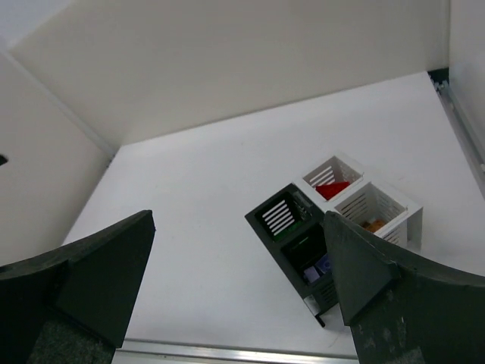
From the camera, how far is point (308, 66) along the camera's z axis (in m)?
0.83

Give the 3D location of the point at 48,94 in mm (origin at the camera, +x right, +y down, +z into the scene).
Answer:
(-710, -302, 1038)

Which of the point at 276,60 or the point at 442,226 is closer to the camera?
the point at 442,226

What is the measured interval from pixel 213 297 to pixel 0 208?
71.2 centimetres

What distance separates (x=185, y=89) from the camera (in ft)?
3.11

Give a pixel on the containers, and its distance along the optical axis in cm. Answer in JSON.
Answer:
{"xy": [261, 221], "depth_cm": 54.5}

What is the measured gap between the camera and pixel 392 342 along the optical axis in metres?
0.08

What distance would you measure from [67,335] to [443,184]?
64.5cm

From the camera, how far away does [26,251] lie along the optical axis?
2.919 ft

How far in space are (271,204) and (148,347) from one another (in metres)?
0.38

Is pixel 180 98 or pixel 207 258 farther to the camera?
pixel 180 98

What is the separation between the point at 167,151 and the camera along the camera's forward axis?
1.04 m

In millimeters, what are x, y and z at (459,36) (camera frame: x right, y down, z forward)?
(467, -319, 653)

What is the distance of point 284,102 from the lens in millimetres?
935

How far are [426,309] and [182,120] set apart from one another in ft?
3.45

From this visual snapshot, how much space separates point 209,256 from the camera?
0.67 metres

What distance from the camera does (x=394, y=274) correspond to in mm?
77

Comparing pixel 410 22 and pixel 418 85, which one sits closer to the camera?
pixel 410 22
